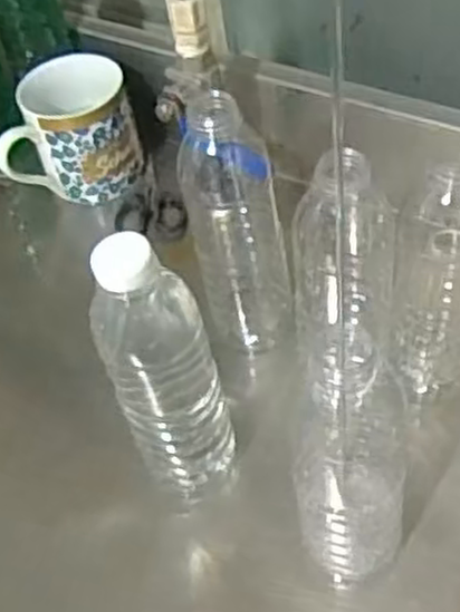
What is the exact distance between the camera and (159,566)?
550mm

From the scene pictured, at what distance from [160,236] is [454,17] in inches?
12.25

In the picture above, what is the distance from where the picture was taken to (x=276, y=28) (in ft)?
2.544

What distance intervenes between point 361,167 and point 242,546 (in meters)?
0.259

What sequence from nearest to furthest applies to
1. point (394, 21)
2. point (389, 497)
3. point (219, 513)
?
1. point (389, 497)
2. point (219, 513)
3. point (394, 21)

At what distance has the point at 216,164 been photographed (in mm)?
523

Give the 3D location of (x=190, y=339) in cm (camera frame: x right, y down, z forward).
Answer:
(-2.2, 1.9, 47.7)

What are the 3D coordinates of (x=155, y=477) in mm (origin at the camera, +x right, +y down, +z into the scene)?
(-50, 117, 577)

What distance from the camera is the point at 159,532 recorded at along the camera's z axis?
0.565 meters

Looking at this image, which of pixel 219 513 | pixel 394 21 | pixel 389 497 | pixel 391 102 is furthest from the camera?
pixel 394 21

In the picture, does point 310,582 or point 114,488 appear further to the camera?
point 114,488

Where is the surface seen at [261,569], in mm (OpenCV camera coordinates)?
(21, 169, 540)

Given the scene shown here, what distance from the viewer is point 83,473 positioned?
61.0cm

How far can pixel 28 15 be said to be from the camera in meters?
0.734

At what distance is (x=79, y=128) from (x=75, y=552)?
0.341 metres

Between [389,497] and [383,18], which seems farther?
[383,18]

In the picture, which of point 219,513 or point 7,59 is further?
point 7,59

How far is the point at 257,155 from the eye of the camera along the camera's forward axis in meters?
0.538

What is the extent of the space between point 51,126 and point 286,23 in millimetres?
232

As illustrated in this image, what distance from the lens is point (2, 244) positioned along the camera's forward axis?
0.731m

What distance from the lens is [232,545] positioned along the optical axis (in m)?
0.554

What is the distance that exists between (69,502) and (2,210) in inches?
11.19

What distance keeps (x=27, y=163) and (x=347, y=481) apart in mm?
393
